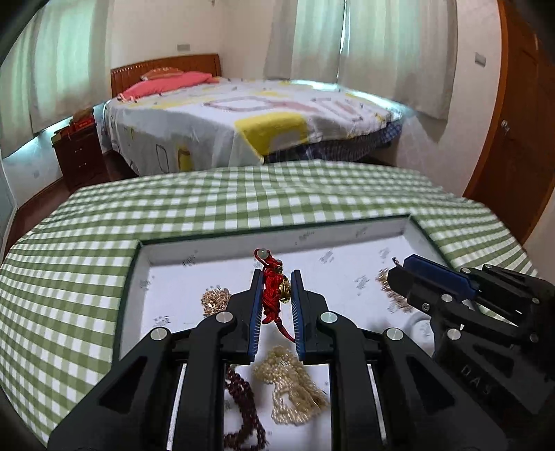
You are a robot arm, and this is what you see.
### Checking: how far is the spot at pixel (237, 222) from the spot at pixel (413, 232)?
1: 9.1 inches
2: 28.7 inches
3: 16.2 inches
1

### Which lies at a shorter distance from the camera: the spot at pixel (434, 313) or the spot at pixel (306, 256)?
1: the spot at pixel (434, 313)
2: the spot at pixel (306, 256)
1

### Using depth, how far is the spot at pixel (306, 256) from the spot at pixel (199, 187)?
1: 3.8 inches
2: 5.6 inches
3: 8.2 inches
3

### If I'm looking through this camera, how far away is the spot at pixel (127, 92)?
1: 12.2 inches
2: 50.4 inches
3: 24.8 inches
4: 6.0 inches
2

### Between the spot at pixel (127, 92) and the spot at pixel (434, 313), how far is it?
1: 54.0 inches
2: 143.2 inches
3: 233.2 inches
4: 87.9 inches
4

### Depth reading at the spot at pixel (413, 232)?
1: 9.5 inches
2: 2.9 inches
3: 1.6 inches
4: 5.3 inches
1

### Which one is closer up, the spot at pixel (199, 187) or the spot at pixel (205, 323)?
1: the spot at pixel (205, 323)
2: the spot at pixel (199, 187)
1

